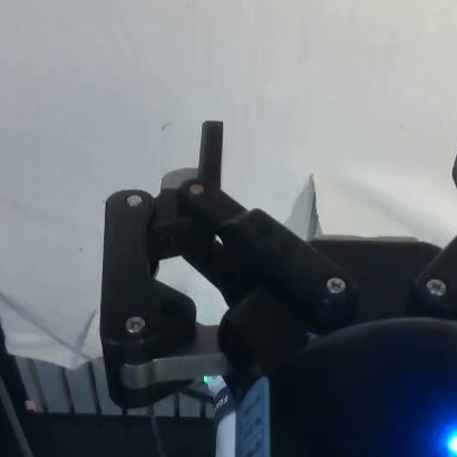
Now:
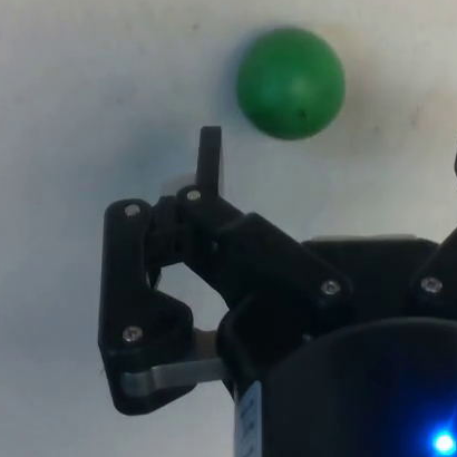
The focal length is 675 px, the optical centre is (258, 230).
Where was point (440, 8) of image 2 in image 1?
out of view
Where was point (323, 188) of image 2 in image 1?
[324, 4]
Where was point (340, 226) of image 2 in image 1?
[330, 33]
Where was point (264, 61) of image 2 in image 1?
out of view
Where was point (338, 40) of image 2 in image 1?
out of view
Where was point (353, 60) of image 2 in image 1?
out of view
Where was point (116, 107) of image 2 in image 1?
out of view
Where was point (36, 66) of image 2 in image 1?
out of view
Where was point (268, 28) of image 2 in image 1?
out of view
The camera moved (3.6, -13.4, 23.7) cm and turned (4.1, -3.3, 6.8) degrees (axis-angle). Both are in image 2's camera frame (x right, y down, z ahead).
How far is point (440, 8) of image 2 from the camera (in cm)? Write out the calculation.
In image 1: out of view, so can't triangulate
Depth ≈ 27.8 cm
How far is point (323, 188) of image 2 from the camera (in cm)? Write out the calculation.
In image 1: (324, 4)
Lens distortion: small
Without the rotation = (324, 4) rotated by (-4.1, 3.3, -6.8) degrees = (338, 47)
Parallax in y = 47 - 188 = -141 px
Pixels from centre = 47 - 230 = -183 px
Depth = (focal length × move down - pixels from centre × move ahead) / parallax = (675 × (-13.4) - (-183) × 23.7) / (-141) = (-9045 - (-4337.1)) / (-141) = -4707.9 / (-141) = 33.4 cm
